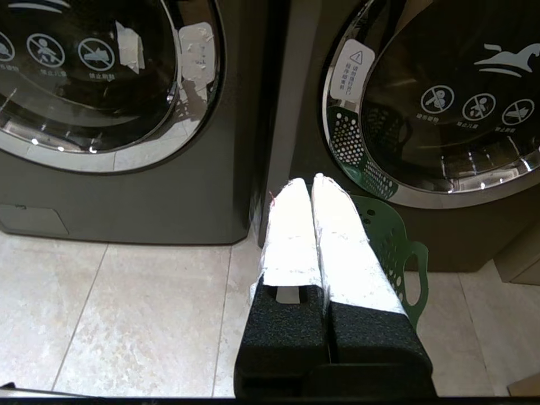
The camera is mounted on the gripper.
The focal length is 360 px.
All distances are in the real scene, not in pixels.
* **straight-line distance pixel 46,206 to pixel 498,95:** 38.3 inches
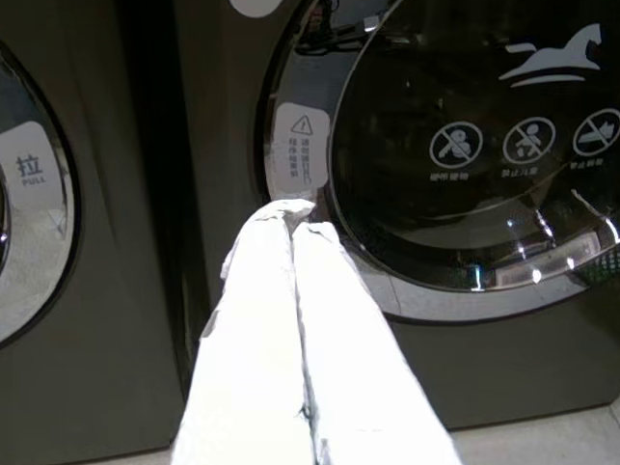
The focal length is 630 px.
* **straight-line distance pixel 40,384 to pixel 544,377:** 29.1 inches
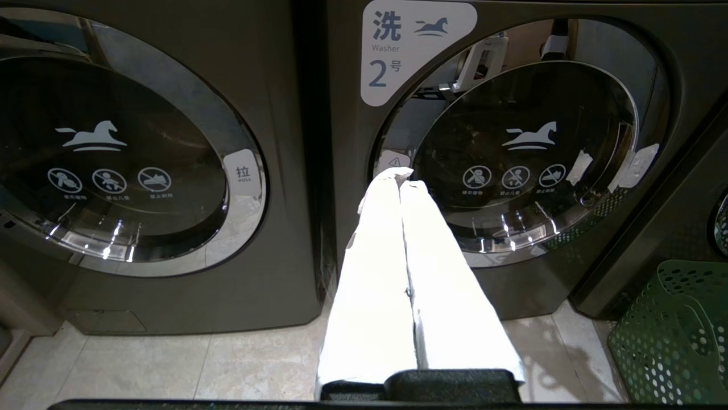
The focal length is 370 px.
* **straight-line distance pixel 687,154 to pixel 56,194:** 47.4 inches
